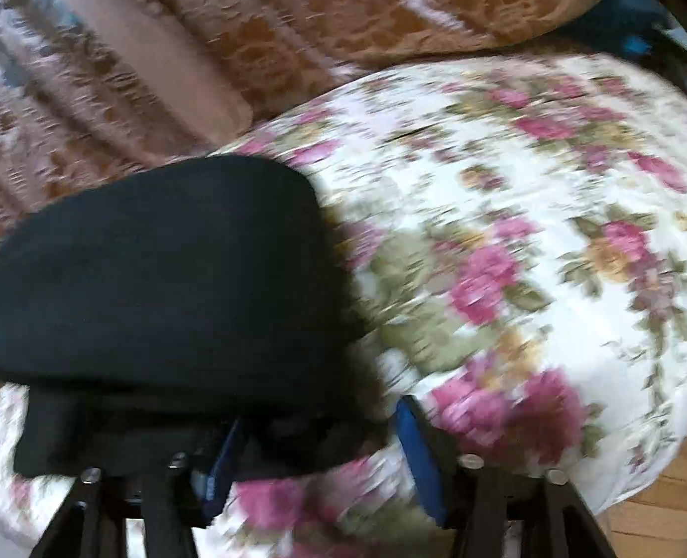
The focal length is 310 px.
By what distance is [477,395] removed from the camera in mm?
118

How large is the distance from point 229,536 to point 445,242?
0.706 ft

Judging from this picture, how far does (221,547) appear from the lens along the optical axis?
0.351 ft

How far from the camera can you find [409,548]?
9.1 cm

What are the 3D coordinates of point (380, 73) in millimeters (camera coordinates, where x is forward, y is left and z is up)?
(463, -72, 376)

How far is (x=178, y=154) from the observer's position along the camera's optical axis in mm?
500

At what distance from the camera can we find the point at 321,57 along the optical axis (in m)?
0.459

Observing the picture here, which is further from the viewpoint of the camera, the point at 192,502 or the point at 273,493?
the point at 273,493

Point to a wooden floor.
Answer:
[647,514]

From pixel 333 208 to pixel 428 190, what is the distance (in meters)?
0.080

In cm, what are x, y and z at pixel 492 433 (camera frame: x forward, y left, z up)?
(10.5, -6.3, -6.2)

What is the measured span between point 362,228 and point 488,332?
0.406 feet

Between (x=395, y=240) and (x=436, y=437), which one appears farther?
(x=395, y=240)

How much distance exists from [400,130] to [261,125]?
11.58 inches

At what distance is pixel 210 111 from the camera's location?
44.1 cm

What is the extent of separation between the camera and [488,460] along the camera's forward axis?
3.89 inches

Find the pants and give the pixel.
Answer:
[156,281]

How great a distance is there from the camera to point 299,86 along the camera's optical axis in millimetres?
495

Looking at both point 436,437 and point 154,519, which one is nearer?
point 154,519
